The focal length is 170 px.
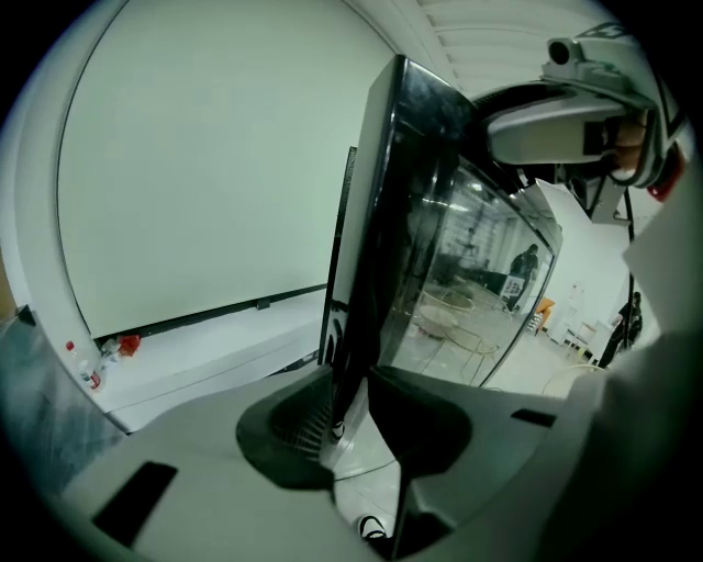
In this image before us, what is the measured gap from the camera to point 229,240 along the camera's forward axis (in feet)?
1.998

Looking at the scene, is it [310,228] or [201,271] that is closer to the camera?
[201,271]

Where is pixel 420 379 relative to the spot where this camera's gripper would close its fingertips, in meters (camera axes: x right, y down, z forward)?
(0.026, -0.007, -0.040)

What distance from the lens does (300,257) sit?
3.058 ft

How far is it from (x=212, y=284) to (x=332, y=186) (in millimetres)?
822

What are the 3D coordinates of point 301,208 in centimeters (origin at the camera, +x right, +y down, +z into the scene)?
(-25.0, -39.5, 81.5)

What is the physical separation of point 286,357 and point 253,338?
250 millimetres

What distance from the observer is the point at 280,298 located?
1.016 m

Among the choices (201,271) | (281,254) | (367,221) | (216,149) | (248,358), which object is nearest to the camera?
(367,221)

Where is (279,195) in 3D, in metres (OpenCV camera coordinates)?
(-0.327, -0.412, 0.700)

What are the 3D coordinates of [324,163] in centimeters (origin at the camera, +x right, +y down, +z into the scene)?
(-13.4, -66.4, 79.7)

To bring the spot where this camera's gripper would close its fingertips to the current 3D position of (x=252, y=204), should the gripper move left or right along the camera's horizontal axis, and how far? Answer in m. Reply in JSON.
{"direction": "left", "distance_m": 0.427}

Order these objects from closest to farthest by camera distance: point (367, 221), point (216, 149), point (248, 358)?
1. point (367, 221)
2. point (216, 149)
3. point (248, 358)

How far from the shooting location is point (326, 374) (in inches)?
3.43

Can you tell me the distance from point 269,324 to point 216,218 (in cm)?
56.3

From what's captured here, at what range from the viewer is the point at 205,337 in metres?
0.624

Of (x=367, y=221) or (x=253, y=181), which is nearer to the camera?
(x=367, y=221)

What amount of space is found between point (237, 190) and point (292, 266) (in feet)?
1.564

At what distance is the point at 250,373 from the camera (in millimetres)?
725

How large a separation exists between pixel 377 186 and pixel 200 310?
2.866 feet

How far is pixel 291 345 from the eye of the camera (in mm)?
877

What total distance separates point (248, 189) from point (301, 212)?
0.295 m

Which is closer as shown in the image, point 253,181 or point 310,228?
point 253,181

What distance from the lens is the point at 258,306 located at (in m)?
0.882

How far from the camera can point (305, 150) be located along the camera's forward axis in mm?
690

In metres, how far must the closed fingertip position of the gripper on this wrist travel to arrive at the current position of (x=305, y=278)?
0.956

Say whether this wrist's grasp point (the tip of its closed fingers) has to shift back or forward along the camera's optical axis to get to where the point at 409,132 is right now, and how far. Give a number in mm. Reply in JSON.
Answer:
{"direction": "back", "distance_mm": 45}
